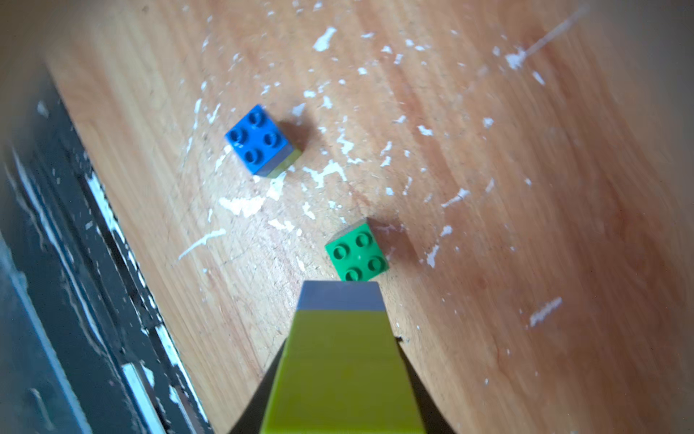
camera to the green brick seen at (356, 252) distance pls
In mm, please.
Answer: 154 millimeters
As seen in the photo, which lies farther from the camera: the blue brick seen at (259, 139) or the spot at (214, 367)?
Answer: The spot at (214, 367)
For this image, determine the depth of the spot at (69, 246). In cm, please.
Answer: 22.8 centimeters
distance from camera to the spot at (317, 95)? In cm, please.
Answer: 19.2 centimeters
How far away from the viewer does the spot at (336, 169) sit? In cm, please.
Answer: 19.4 centimeters
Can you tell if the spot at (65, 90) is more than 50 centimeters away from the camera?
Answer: No
